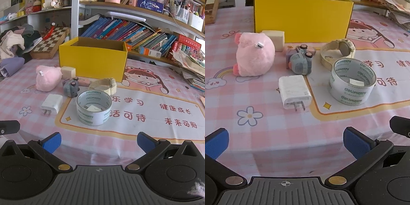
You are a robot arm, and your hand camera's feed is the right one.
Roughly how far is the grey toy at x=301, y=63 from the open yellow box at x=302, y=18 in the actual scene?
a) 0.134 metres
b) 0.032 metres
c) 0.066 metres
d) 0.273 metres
a) 0.134 metres
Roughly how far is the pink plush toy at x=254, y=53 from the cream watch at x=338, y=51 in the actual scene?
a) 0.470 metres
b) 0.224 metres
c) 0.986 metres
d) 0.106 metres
b) 0.224 metres
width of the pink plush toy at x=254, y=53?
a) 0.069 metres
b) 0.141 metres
a) 0.069 metres
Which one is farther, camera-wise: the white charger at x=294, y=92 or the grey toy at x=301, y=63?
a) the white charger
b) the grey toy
b) the grey toy
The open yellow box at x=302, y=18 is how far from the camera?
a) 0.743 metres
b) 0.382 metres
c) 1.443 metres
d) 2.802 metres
b) 0.382 metres
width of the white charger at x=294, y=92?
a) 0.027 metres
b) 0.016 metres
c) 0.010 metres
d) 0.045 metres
d) 0.045 metres
